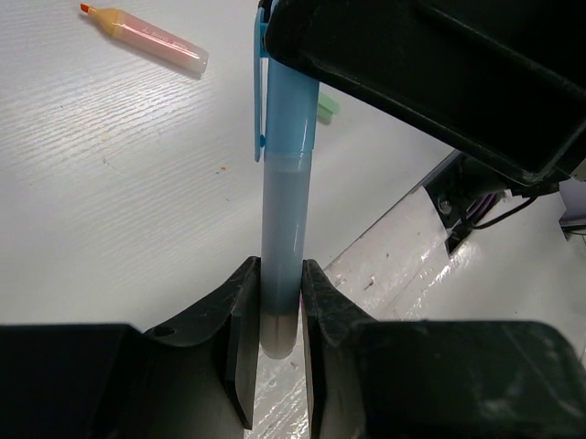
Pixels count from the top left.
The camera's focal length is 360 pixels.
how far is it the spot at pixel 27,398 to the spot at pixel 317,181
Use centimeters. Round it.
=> approximately 37 cm
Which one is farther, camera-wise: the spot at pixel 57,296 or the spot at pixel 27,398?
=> the spot at pixel 57,296
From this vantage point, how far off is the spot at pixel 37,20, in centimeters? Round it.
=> approximately 27 cm
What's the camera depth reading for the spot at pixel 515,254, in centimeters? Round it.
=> approximately 62 cm
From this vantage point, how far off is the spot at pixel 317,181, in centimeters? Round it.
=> approximately 40 cm
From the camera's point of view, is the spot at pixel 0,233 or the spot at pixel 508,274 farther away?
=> the spot at pixel 508,274
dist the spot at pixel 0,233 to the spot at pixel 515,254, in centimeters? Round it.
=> approximately 70 cm
